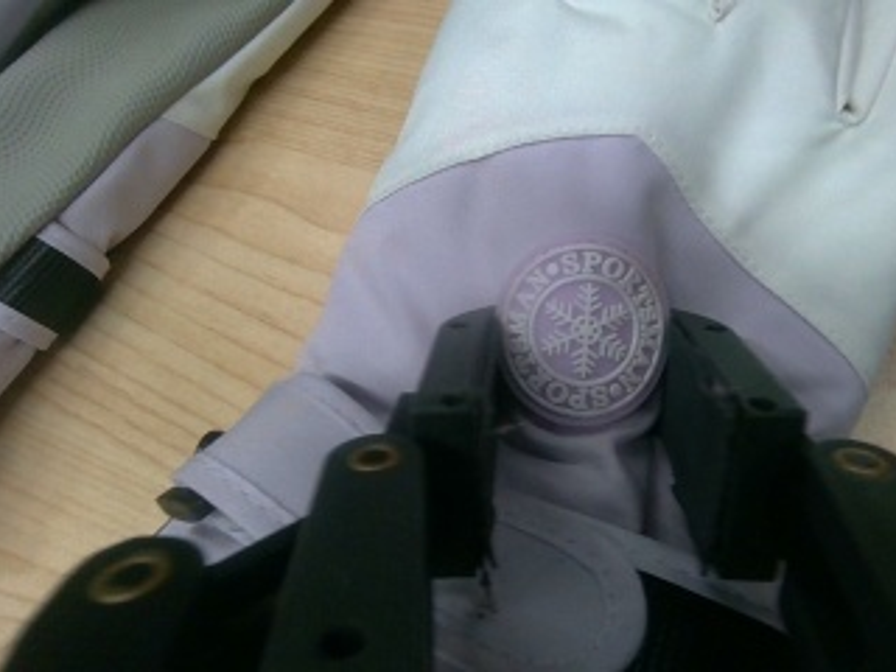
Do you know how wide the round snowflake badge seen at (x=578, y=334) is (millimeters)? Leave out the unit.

24

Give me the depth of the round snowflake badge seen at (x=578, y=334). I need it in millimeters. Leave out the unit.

89

